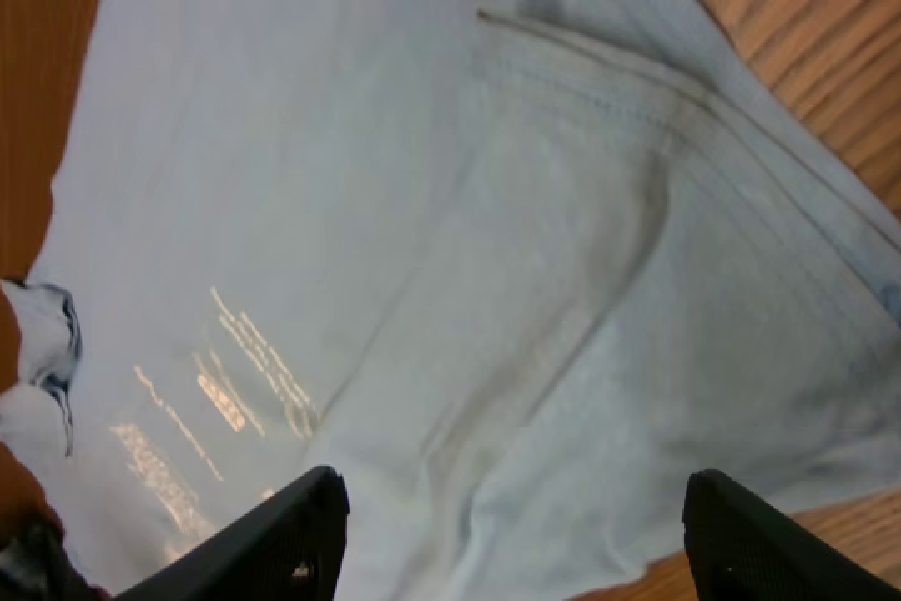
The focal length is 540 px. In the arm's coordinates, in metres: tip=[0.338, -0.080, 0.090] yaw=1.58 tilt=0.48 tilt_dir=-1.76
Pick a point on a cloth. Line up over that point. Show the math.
Cloth: at (469, 257)
Going straight down, the gripper lands at: (651, 316)
Gap right in the picture ≈ -0.071 m
Gap up in the picture ≈ 0.011 m
Picture right, in the arm's axes = (cos(yaw), sin(yaw)) = (cos(1.58), sin(1.58)) = (-0.009, 1.000)
Picture up, in the arm's axes = (-sin(yaw), cos(yaw)) = (-1.000, -0.009)
Move = gap right * picture right + gap up * picture up = -0.071 * (-0.009, 1.000) + 0.011 * (-1.000, -0.009) = (-0.010, -0.071) m
Goal = tip + move = (0.338, -0.080) + (-0.010, -0.071) = (0.328, -0.151) m
Length of the move = sqrt((-0.010)^2 + (-0.071)^2) = 0.072 m
Lined up to begin with (within 0.02 m)? 0.072 >= 0.02, so no
